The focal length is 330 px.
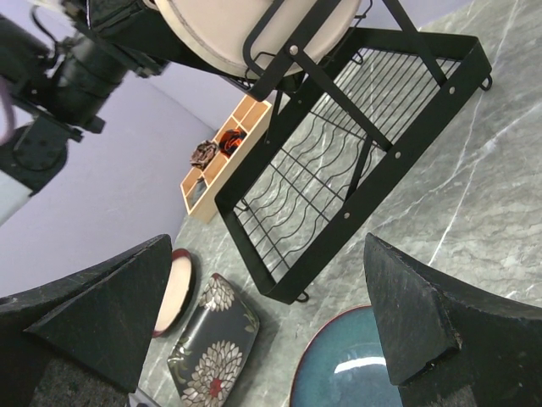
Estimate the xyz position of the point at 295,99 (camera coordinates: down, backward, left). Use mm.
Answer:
(-189, -614, -33)

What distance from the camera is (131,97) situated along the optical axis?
2.949 feet

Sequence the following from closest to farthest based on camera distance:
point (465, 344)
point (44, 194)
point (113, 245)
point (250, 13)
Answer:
point (465, 344)
point (250, 13)
point (44, 194)
point (113, 245)

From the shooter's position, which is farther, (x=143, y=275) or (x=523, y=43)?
(x=523, y=43)

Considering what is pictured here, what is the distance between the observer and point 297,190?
578 millimetres

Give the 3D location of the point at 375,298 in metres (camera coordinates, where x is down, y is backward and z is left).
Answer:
(0.037, -0.128, -0.038)

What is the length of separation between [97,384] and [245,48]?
277 mm

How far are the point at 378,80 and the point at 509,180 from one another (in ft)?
0.979

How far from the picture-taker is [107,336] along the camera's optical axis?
0.096 meters

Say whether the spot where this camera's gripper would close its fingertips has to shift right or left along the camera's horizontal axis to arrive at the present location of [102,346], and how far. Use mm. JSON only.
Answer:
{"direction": "left", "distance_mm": 44}

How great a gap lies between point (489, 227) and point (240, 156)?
0.509m

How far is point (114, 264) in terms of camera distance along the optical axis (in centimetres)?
10.5

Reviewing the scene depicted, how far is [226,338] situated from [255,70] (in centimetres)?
42.6

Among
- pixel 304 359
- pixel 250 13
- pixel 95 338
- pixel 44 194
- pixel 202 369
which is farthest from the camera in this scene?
pixel 44 194

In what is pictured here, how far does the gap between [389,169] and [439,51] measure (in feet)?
0.609

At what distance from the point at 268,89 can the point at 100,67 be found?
17.6 centimetres

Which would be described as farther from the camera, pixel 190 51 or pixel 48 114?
pixel 48 114

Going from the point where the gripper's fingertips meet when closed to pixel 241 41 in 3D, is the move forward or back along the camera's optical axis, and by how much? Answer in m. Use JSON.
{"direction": "forward", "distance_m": 0.146}

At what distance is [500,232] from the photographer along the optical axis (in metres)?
0.331

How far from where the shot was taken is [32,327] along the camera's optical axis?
67 mm

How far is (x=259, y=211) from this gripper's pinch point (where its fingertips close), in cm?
50.1

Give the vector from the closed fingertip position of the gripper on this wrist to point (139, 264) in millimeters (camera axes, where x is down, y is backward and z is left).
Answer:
(3, 33, 43)

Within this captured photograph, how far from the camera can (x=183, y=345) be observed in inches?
23.90

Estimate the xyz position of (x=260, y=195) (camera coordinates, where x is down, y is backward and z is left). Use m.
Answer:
(-0.013, -0.671, 0.034)

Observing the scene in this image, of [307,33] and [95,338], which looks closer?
[95,338]

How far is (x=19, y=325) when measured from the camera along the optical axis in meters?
0.064

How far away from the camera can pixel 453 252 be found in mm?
356
